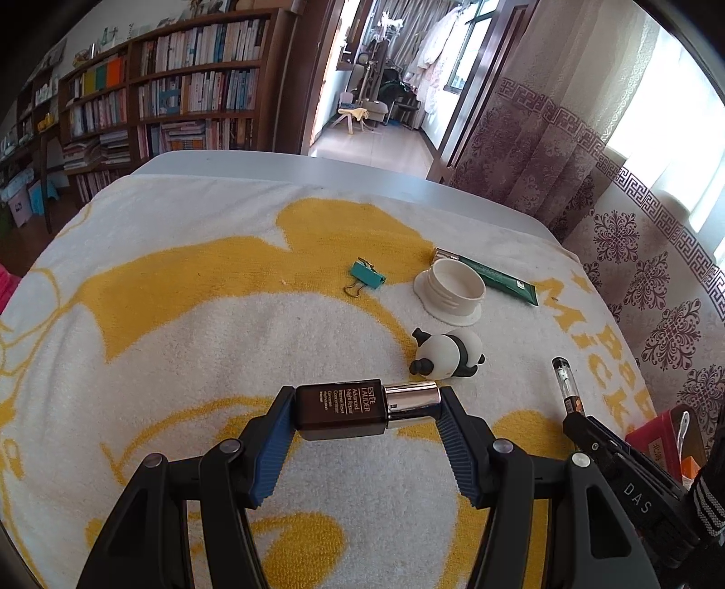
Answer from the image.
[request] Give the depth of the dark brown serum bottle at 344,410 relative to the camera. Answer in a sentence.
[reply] The distance between the camera and the dark brown serum bottle at 344,410 comes out to 103mm.
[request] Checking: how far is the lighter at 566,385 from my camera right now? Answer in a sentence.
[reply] The lighter at 566,385 appears at a camera distance of 173mm.
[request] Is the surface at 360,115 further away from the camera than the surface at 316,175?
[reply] yep
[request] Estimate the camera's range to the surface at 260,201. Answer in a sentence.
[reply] The range from the camera to the surface at 260,201 is 264mm.
